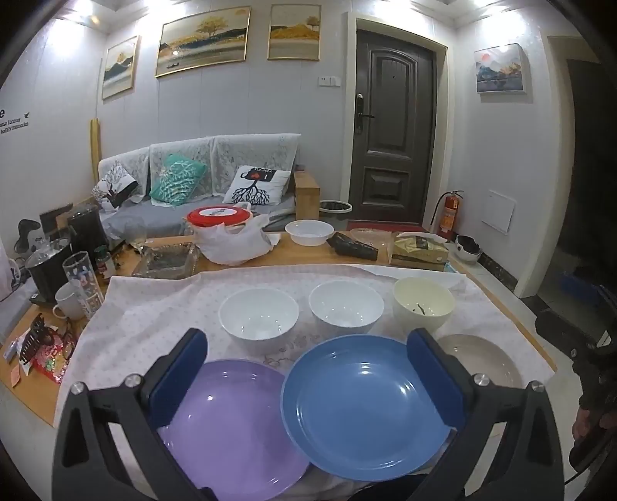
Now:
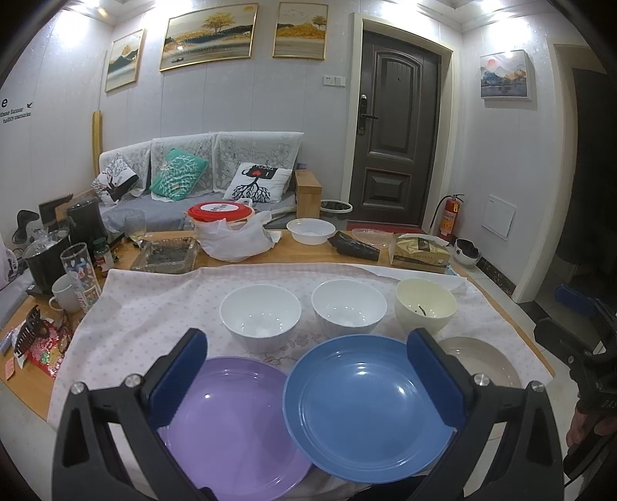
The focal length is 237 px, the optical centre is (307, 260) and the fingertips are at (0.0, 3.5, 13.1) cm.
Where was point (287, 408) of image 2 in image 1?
[285, 409]
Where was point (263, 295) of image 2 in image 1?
[261, 297]
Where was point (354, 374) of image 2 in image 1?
[352, 374]
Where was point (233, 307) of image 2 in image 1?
[232, 310]
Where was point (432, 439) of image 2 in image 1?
[430, 436]
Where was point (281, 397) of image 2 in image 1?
[279, 398]
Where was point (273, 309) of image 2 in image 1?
[271, 311]
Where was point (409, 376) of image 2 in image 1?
[408, 376]
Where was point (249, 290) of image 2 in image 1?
[248, 294]
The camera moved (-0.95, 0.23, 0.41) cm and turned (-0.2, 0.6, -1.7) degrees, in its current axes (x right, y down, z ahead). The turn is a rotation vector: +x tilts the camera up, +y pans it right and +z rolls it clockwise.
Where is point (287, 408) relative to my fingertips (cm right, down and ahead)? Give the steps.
In image 1: (285, 409)
Lens distortion: too large to triangulate
Depth ≈ 20.3 cm
Right of the camera ≈ -2.0 cm
Down from the camera ≈ 14.8 cm
Offset = (right, down, depth) − fingertips = (-2.0, 14.8, 20.3) − (0.0, 3.5, 13.1) = (-2.0, 11.3, 7.2) cm
Between the fingers? no
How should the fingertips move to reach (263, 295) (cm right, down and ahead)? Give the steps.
In image 1: (261, 297)
Lens distortion: small
With the camera's turn undone = (261, 297) rotated by (0.2, -0.6, 1.7) degrees = (257, 295)
Shift in x = 257 − 263 = -6 px, too small to triangulate
Depth ≈ 38.0 cm
Right of the camera = (x − centre x) × depth / focal length = (263 − 307) × 38.0 / 237 = -7.1 cm
Down from the camera = (y − centre y) × depth / focal length = (295 − 260) × 38.0 / 237 = 5.6 cm
Offset = (right, down, depth) − fingertips = (-7.1, 5.6, 38.0) − (0.0, 3.5, 13.1) = (-7.1, 2.1, 24.9) cm
Between the fingers? no
